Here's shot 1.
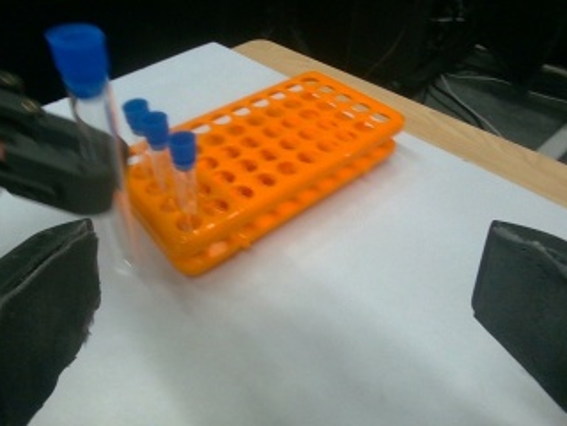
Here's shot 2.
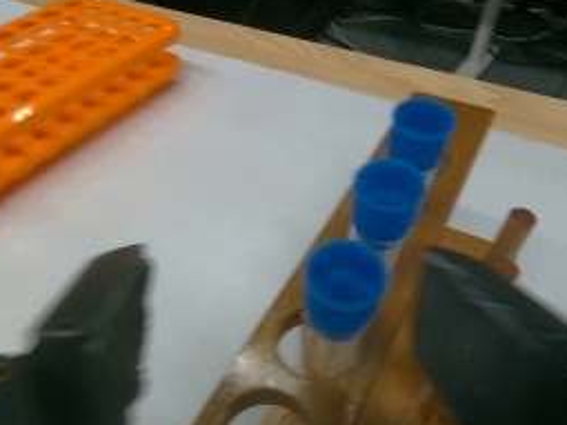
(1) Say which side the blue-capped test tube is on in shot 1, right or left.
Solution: left
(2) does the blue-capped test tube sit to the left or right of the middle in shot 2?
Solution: right
